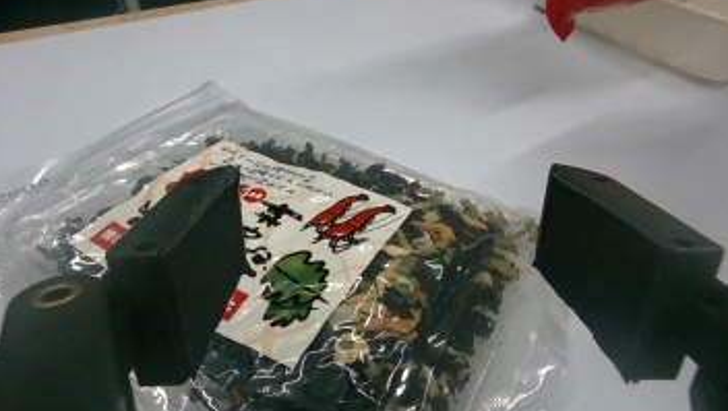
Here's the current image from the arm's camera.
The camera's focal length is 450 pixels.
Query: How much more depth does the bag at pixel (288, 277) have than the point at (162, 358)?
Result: About 4.0 inches.
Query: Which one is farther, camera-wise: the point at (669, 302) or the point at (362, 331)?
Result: The point at (362, 331).
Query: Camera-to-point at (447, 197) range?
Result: About 9.4 inches.
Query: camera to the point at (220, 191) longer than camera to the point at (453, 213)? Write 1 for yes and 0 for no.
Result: 0
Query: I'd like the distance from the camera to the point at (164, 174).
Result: About 9.2 inches.
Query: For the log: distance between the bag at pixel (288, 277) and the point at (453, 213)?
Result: About 3.6 inches.
